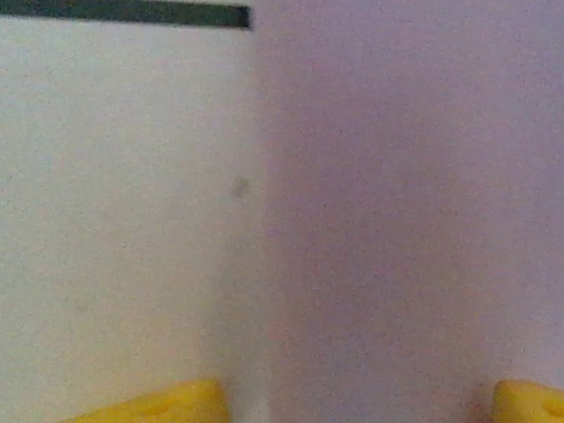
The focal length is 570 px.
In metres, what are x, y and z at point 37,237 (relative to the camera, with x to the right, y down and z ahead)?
(-0.037, 0.004, 0.091)

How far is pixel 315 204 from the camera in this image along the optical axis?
9.7cm

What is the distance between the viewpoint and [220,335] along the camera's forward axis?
0.314 feet

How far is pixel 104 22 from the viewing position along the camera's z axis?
0.090 m

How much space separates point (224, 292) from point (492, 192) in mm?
52

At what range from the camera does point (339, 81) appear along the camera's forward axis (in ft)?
0.314

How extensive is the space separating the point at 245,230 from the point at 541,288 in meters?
0.058

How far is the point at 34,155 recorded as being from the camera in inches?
3.53

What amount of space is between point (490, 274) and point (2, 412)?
0.085 m

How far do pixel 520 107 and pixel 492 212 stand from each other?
0.068 feet

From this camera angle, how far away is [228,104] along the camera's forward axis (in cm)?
9.3

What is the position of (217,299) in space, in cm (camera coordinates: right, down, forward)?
(-1.0, 1.5, 9.5)

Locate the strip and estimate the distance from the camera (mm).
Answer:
(465,170), 100 mm

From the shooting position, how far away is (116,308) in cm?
9.3

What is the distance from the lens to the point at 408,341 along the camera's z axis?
10.1 cm
